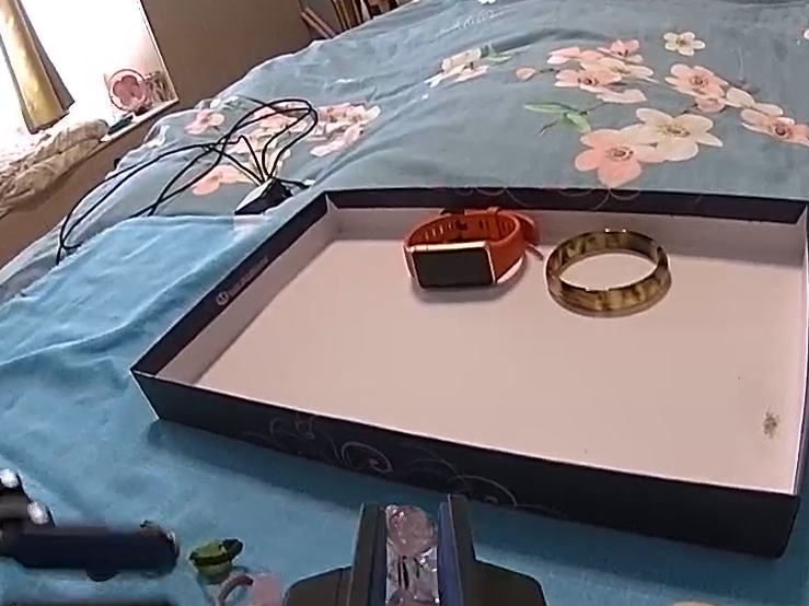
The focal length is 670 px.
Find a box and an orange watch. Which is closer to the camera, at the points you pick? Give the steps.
Box: at (667, 422), depth ~ 24.4 cm
Orange watch: at (454, 249), depth ~ 33.6 cm
Depths: 24.4 < 33.6
Closer: box
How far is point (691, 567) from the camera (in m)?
0.194
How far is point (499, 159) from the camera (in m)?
0.592
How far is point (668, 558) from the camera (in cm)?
19.9
